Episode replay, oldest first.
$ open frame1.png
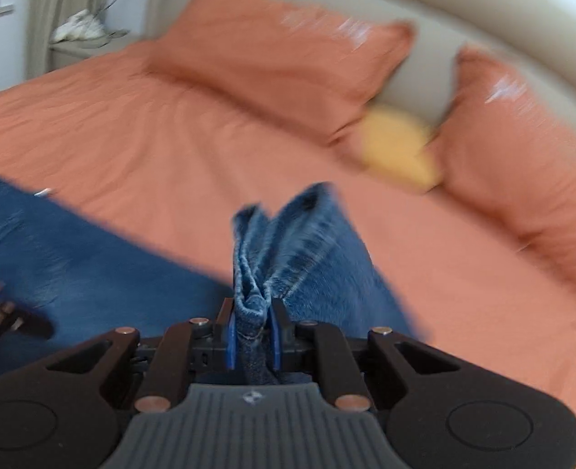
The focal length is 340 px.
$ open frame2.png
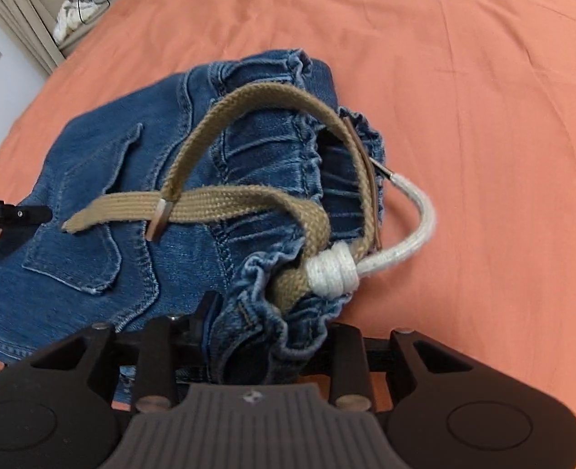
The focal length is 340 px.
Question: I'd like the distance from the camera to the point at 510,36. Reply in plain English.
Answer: That's 0.195 m.

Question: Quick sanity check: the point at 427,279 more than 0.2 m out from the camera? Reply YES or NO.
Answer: NO.

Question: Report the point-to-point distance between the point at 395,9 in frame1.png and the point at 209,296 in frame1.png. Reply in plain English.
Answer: Somewhere around 0.883 m.

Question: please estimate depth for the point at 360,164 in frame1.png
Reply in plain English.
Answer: The depth is 0.684 m.

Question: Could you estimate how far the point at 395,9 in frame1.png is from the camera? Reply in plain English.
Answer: I'd estimate 0.754 m.

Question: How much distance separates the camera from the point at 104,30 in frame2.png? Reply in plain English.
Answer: It's 0.598 m away.

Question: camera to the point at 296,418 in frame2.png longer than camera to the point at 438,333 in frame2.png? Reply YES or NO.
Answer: NO.

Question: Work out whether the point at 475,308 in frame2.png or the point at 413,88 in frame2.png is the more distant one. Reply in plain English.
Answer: Probably the point at 413,88 in frame2.png.

